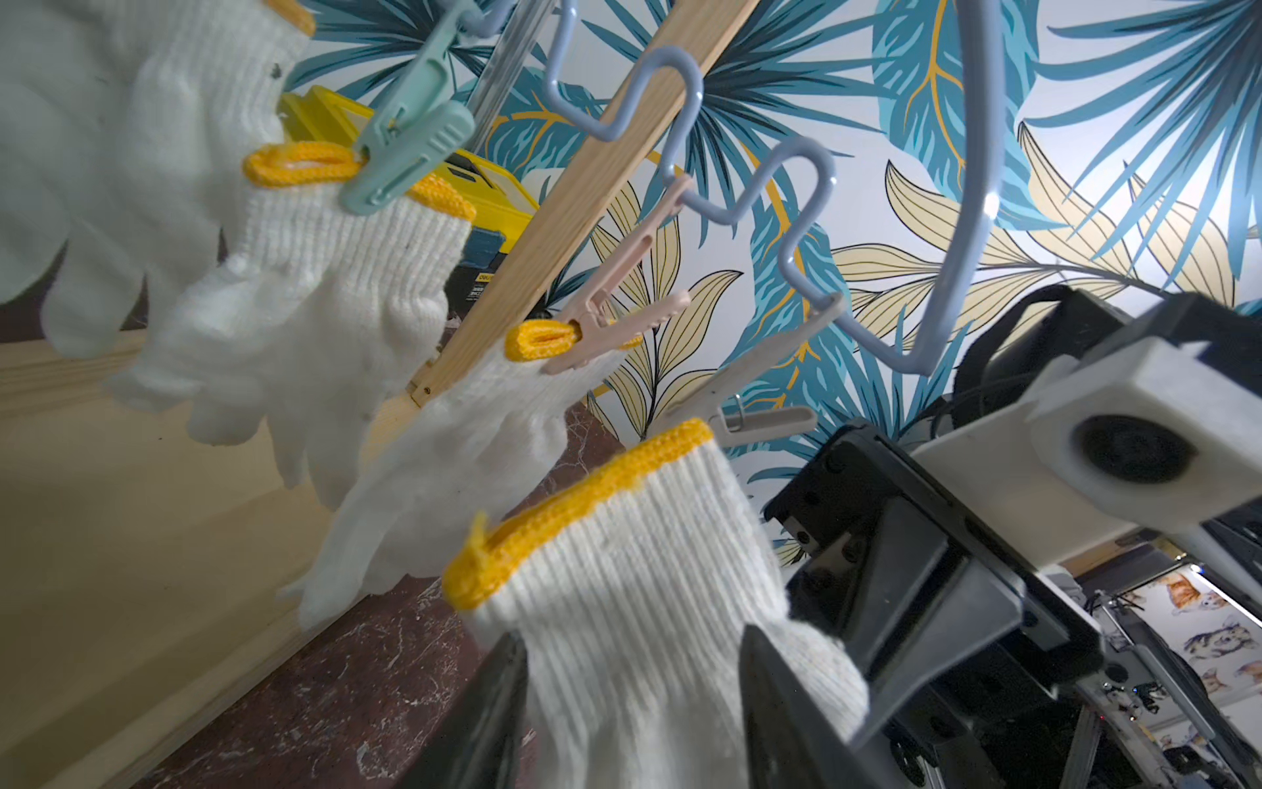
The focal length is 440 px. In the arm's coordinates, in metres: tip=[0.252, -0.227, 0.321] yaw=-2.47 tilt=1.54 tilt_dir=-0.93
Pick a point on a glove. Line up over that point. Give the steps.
Glove: pixel (628, 576)
Going straight down, the gripper lands at: (615, 655)
Error right in the picture ≈ -0.005 m, after correcting for the viewing angle (in raw pixels, the point is right of the landing spot)
Error up in the picture ≈ 0.010 m
Picture right, in the arm's axes = (cos(yaw), sin(yaw)) = (cos(-2.47), sin(-2.47)) = (-0.783, -0.622)
Picture up, in the arm's axes = (-sin(yaw), cos(yaw)) = (0.622, -0.783)
Move = error right · picture right + error up · picture up = -0.005 · (-0.783, -0.622) + 0.010 · (0.622, -0.783) = (0.010, -0.005) m
New position = tip + move = (0.252, -0.227) + (0.010, -0.005) = (0.262, -0.232) m
Distance to move = √(0.010² + (-0.005)²) = 0.011 m
Lined up to begin with (within 0.02 m)? 0.011 < 0.02, so yes
